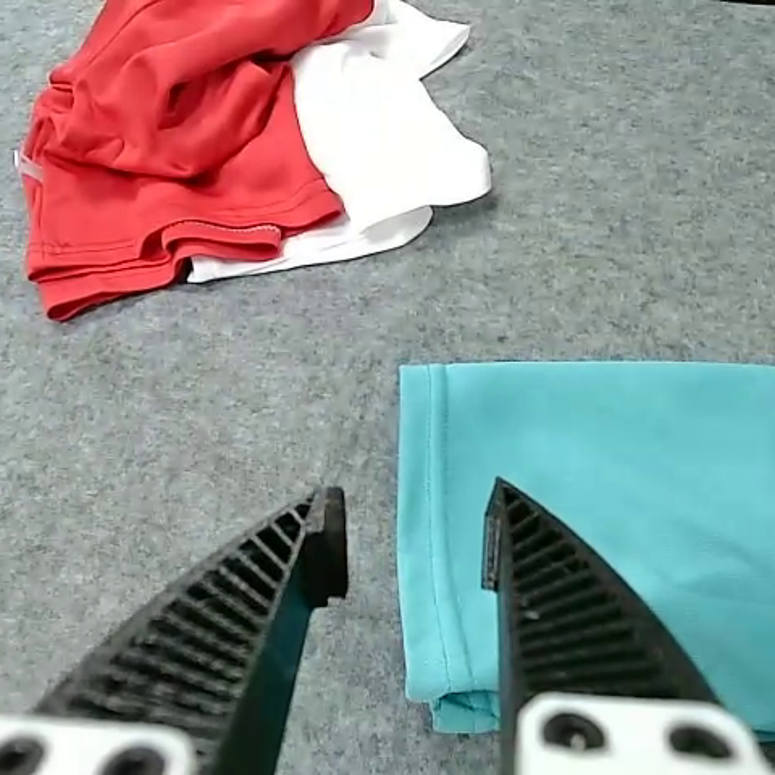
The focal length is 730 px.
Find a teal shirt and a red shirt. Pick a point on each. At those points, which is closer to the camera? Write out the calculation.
Teal shirt: at (649, 517), depth: about 27.2 cm
Red shirt: at (165, 129), depth: about 41.8 cm
Comparison: 27.2 < 41.8
Closer to the camera: teal shirt
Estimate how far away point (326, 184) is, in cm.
40.5
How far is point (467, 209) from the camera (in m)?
0.40
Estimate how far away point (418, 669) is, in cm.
25.9
